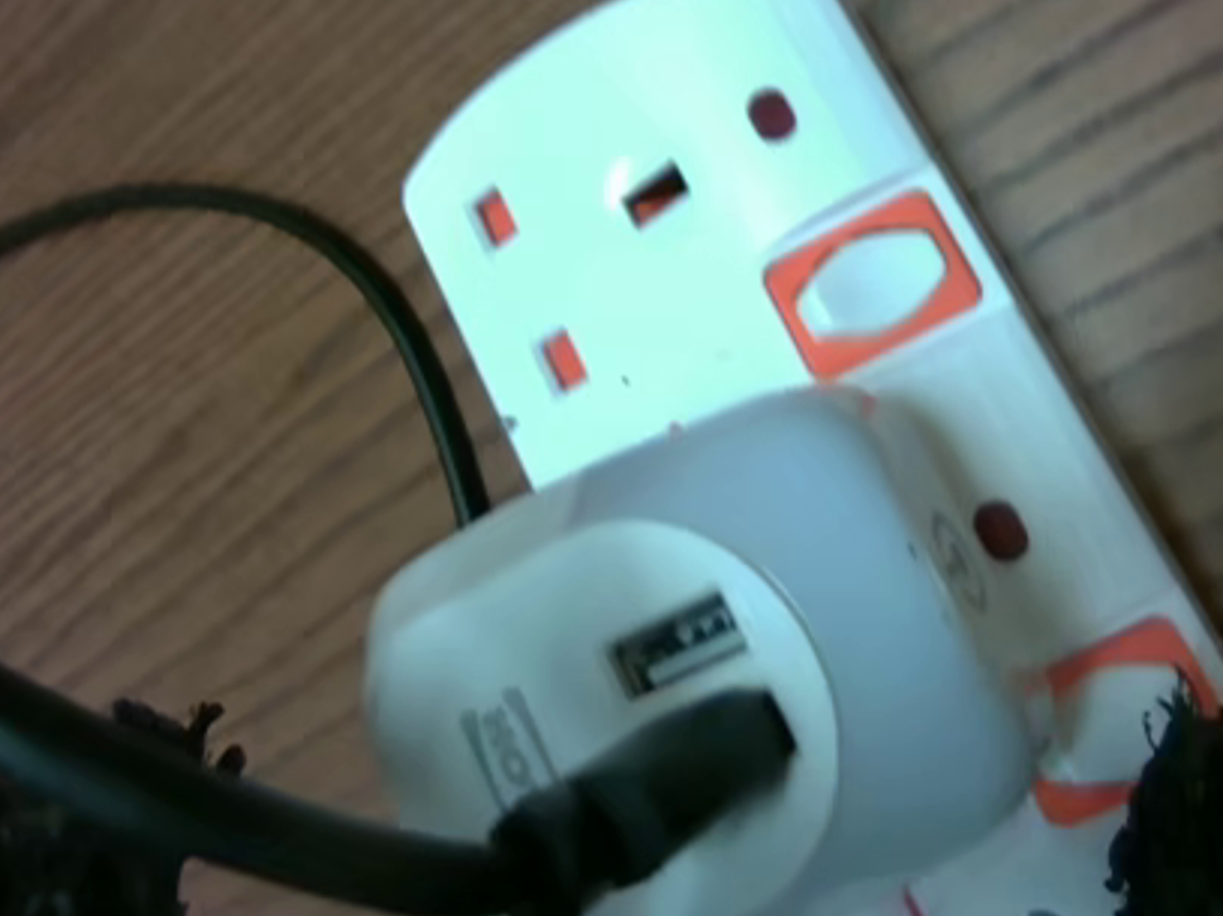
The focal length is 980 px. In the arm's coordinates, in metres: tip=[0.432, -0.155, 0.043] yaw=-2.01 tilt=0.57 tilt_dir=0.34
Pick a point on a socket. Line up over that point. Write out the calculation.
Socket: at (689, 169)
Where the gripper would land: (824, 632)
Offset right in the image ≈ -0.011 m
Offset up in the image ≈ 0.062 m
Image right, in the arm's axes = (cos(yaw), sin(yaw)) = (cos(-2.01), sin(-2.01)) = (-0.425, -0.905)
Image up, in the arm's axes = (-sin(yaw), cos(yaw)) = (0.905, -0.425)
Move = offset right × image right + offset up × image up = -0.011 × (-0.425, -0.905) + 0.062 × (0.905, -0.425) = (0.061, -0.016) m
New position = tip + move = (0.432, -0.155) + (0.061, -0.016) = (0.493, -0.171) m
Distance to move = √(0.061² + (-0.016)²) = 0.063 m
Lined up to begin with (within 0.02 m)? 0.063 ≥ 0.02, so no
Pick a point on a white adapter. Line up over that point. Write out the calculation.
White adapter: at (689, 665)
Where the gripper would land: (824, 632)
Offset right in the image ≈ 0.005 m (measured in the arm's xy plane; from this camera angle, the point appears left of the landing spot)
Offset up in the image ≈ 0.012 m (measured in the arm's xy plane; from this camera angle, the point appears below the landing spot)
Image right, in the arm's axes = (cos(yaw), sin(yaw)) = (cos(-2.01), sin(-2.01)) = (-0.425, -0.905)
Image up, in the arm's axes = (-sin(yaw), cos(yaw)) = (0.905, -0.425)
Move = offset right × image right + offset up × image up = 0.005 × (-0.425, -0.905) + 0.012 × (0.905, -0.425) = (0.009, -0.010) m
New position = tip + move = (0.432, -0.155) + (0.009, -0.010) = (0.441, -0.165) m
Distance to move = √(0.009² + (-0.010)²) = 0.013 m
Lined up to begin with (within 0.02 m)? 0.013 < 0.02, so yes
